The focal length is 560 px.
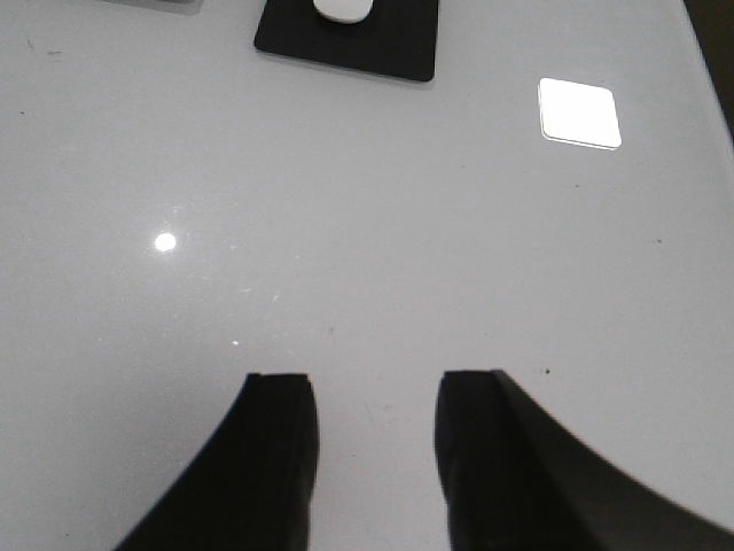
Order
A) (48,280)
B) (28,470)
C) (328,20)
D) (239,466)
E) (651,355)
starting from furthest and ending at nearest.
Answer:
1. (328,20)
2. (651,355)
3. (48,280)
4. (28,470)
5. (239,466)

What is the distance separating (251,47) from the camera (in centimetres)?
50.3

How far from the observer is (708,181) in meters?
0.499

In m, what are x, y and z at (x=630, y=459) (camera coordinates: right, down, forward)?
(0.170, 0.126, 0.364)

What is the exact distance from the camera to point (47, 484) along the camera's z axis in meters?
0.310

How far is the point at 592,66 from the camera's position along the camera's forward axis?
21.94 inches

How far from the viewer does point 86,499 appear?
30.9 cm

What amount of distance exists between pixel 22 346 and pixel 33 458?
0.069 metres

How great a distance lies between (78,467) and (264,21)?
1.298ft

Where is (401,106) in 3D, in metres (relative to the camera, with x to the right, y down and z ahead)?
(0.034, -0.136, 0.493)

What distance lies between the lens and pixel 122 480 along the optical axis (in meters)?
0.317

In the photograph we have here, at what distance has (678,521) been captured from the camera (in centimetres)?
6.5

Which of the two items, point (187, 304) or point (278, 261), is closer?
point (187, 304)

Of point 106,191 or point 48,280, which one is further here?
point 106,191

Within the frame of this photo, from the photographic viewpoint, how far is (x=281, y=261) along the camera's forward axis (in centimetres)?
40.0

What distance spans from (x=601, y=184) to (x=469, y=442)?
0.443m

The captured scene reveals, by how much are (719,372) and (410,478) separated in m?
0.240

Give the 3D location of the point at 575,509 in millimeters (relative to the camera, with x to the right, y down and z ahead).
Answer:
(25, 29, 67)

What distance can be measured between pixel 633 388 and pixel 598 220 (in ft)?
0.456

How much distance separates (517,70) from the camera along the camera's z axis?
1.768 ft

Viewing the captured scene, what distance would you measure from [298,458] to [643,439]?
0.356 meters

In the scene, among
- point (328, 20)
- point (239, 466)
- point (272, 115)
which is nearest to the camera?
point (239, 466)

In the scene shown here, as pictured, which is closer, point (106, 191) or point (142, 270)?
point (142, 270)
